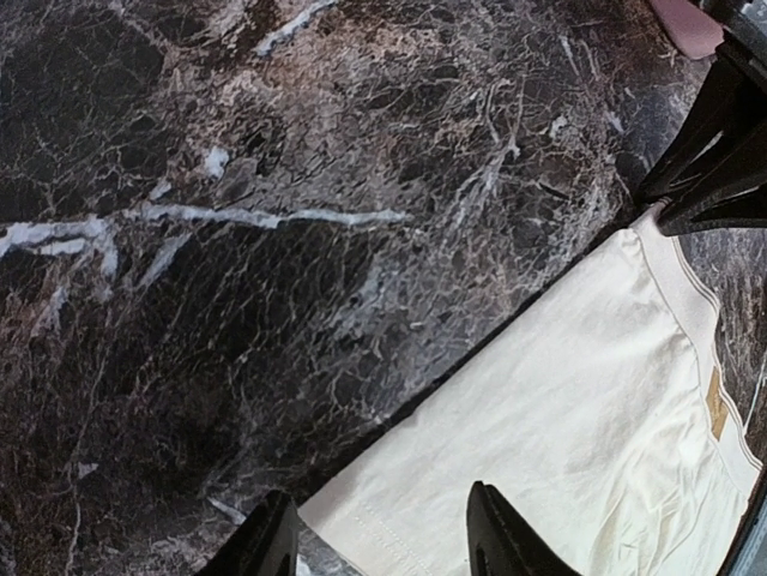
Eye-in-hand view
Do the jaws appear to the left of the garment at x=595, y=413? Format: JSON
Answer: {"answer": true}
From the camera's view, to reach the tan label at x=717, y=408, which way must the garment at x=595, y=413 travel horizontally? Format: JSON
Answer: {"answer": "right"}
